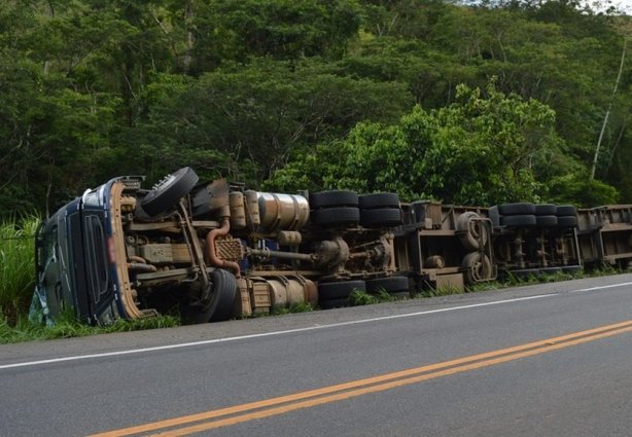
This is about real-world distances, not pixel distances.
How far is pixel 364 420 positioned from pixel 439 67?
37.1m

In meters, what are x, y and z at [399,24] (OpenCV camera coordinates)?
(5.81, -13.47, 54.91)

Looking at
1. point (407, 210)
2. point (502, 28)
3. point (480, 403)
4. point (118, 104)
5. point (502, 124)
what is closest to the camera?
point (480, 403)

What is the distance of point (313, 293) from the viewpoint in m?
13.7

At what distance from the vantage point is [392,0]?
185ft

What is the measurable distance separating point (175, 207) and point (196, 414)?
663 cm

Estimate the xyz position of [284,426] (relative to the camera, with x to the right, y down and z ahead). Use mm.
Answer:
(-199, 1320, 5035)

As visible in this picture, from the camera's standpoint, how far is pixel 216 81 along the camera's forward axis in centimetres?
3152

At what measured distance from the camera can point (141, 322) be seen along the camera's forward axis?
35.0 feet

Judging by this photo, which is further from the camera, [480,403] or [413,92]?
[413,92]

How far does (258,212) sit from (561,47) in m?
36.8

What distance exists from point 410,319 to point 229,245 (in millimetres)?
3271

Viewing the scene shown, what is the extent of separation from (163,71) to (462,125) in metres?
20.8

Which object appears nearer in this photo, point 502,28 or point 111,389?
point 111,389

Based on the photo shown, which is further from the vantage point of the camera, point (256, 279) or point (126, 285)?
point (256, 279)

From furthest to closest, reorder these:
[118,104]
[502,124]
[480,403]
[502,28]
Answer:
[502,28]
[118,104]
[502,124]
[480,403]

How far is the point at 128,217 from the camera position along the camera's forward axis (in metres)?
11.1

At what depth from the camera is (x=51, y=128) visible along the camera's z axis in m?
30.7

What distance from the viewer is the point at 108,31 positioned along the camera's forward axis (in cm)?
3500

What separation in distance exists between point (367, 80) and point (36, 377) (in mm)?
28178

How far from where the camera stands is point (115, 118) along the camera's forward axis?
37.3 meters

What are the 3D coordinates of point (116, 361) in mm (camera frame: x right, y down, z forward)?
(-1873, 1346, 7457)

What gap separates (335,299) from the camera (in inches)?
547
